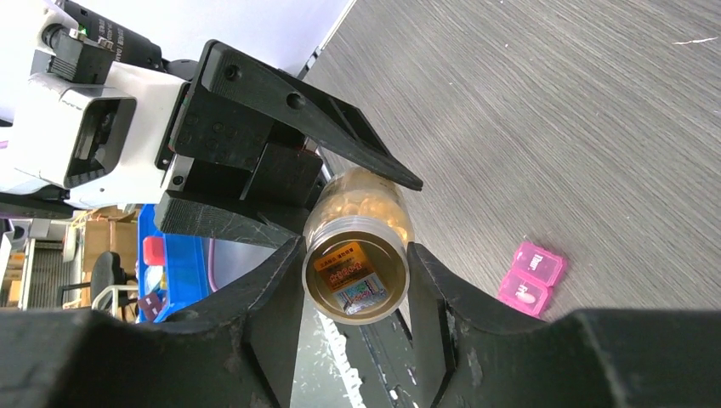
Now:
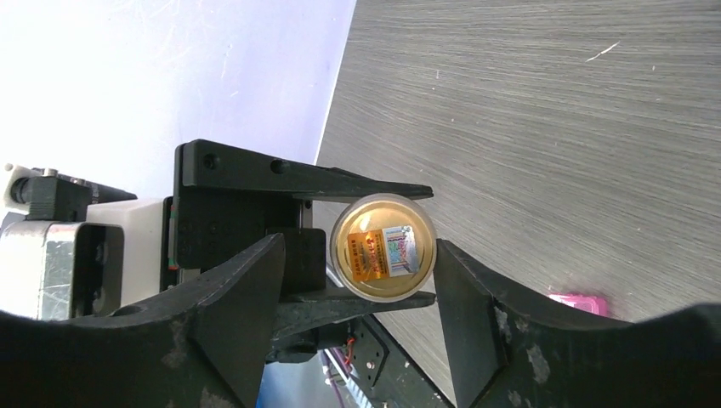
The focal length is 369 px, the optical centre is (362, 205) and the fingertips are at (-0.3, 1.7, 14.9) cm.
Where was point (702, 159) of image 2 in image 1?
[717, 181]
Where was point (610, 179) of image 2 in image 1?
[629, 167]
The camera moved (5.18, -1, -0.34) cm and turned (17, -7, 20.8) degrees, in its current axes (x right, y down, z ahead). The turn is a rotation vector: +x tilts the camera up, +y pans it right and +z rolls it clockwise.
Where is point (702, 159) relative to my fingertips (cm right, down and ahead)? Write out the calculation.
Match in image 1: (717, 181)
Lens distortion: small
Corrected for the turn = (717, 181) rotated by (-17, 7, -20.8) degrees = (786, 145)
Parallax in x = 786 - 702 = 84 px
Pixels from centre = 786 - 362 = 424 px
Depth = (focal length · move right - pixels from centre · move ahead) / parallax = (369 · 5.18 - 424 · (-0.34)) / 84 = (1911.42 - (-144.16)) / 84 = 2055.58 / 84 = 24.5 cm
Right of the camera ≈ 22.9 cm
Down from the camera ≈ -3.1 cm
Offset = (right, down, depth) - fingertips = (22.9, -3.1, 24.5) - (-0.3, 1.7, 14.9) = (23.2, -4.8, 9.6) cm
Would closing now pinch that exact spot? no
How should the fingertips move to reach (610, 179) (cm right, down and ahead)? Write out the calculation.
Match in image 1: (629, 167)
Lens distortion: small
Corrected for the turn = (629, 167) rotated by (-17, 7, -20.8) degrees = (681, 168)
Parallax in x = 681 - 610 = 71 px
Pixels from centre = 681 - 362 = 319 px
Depth = (focal length · move right - pixels from centre · move ahead) / parallax = (369 · 5.18 - 319 · (-0.34)) / 71 = (1911.42 - (-108.46)) / 71 = 2019.88 / 71 = 28.4 cm
Right of the camera ≈ 19.3 cm
Down from the camera ≈ -2.0 cm
Offset = (right, down, depth) - fingertips = (19.3, -2.0, 28.4) - (-0.3, 1.7, 14.9) = (19.6, -3.7, 13.5) cm
Would closing now pinch that exact spot? no
